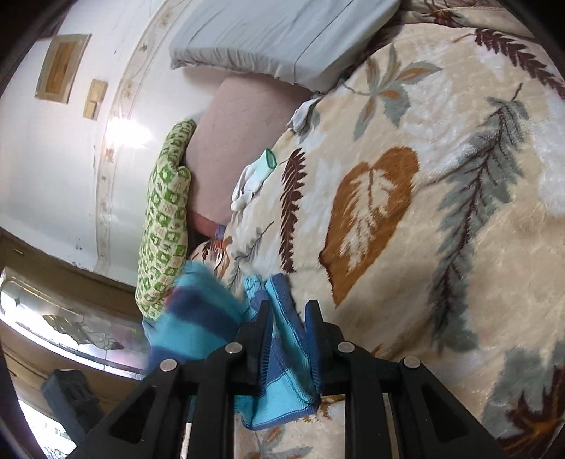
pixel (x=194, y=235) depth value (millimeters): 667
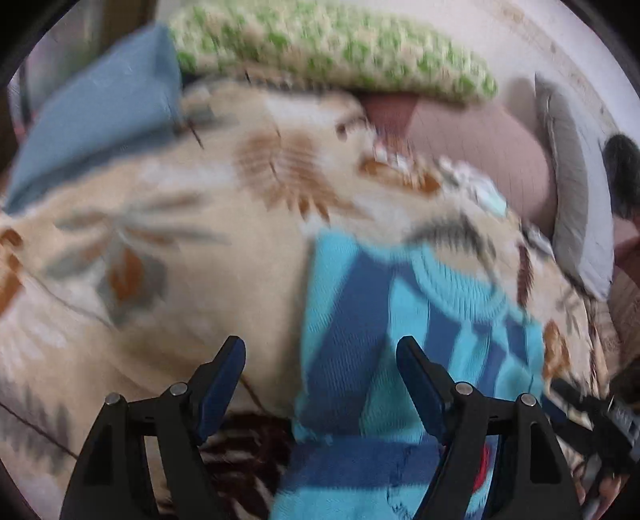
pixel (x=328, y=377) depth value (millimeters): 121
